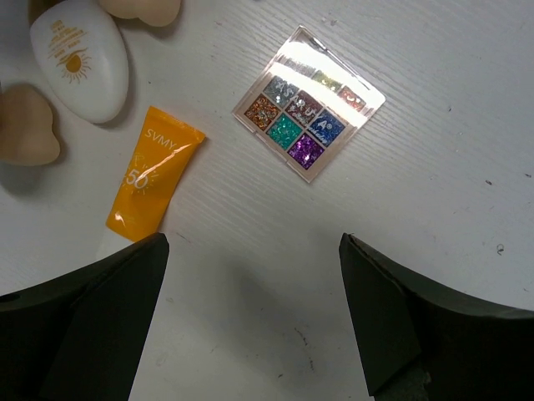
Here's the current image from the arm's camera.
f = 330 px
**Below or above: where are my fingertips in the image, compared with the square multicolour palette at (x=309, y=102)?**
Below

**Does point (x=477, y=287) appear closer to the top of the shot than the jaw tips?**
No

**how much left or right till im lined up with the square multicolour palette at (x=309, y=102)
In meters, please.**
Right 0.033 m

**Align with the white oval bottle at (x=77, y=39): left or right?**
Left

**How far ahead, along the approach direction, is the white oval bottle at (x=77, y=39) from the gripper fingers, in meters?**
0.133 m

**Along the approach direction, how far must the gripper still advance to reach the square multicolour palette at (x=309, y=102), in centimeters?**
10.4 cm

